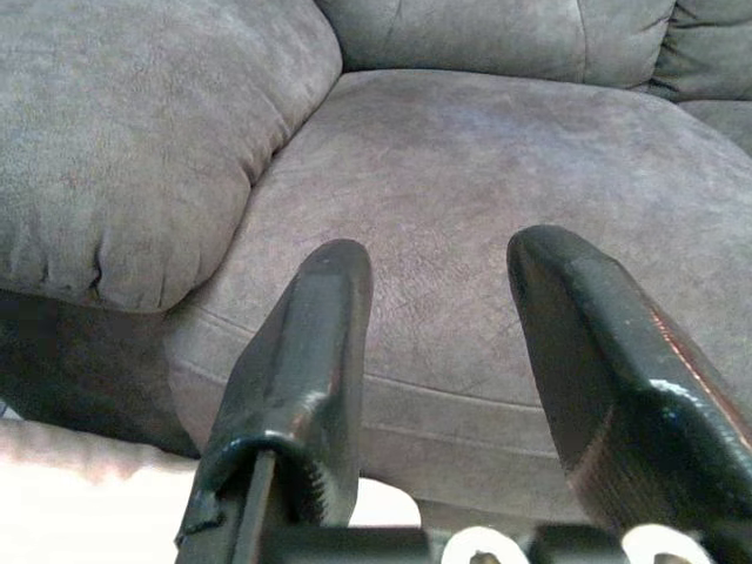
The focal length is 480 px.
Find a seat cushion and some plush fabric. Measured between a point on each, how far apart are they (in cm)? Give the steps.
Seat cushion: pixel (424, 165), depth: about 39.5 cm
Plush fabric: pixel (593, 41), depth: about 61.7 cm
Difference across the image: about 32.1 cm
Depth difference = 61.7 - 39.5 = 22.2 cm
Distance = sqrt(difference across the image^2 + depth difference^2) = sqrt(32.1^2 + 22.2^2) = 39.0 cm
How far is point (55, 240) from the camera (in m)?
0.238
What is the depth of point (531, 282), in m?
0.084
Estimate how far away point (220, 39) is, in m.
0.386
